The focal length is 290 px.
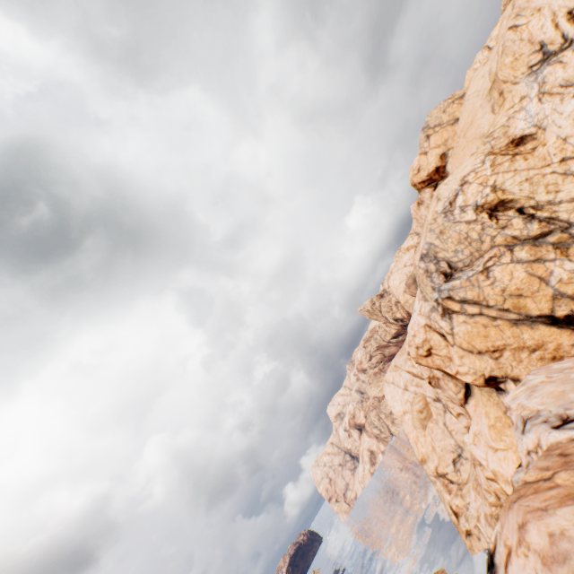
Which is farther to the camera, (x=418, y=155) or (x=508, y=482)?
(x=418, y=155)

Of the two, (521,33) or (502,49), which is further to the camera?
(502,49)

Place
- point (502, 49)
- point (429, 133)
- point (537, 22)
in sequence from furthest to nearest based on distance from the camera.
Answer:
1. point (429, 133)
2. point (502, 49)
3. point (537, 22)

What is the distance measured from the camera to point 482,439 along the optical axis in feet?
92.4

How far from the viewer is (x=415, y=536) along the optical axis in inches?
2206

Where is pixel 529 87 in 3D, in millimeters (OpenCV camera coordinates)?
(20327, -16720, 24047)

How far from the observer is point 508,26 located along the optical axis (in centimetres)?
2402

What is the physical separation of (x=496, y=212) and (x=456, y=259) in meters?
4.73

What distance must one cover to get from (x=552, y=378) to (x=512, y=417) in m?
2.33

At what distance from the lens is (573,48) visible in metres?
21.4

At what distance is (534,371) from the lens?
14031mm

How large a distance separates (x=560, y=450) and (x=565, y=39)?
29.8 m

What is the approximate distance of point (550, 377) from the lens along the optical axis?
1249 centimetres

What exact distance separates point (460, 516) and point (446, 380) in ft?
74.9

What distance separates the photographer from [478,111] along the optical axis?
30406 millimetres

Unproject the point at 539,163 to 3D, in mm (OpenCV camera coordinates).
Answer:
(19106, -9332, 21719)

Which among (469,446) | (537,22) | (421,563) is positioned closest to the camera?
(537,22)

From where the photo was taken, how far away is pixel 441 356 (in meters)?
29.6

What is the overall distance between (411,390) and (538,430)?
4255 centimetres

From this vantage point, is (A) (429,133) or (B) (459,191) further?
(A) (429,133)

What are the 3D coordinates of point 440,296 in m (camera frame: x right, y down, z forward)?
(13.88, 0.85, 25.89)

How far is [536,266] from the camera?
2036 centimetres

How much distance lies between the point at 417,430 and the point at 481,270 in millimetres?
36461
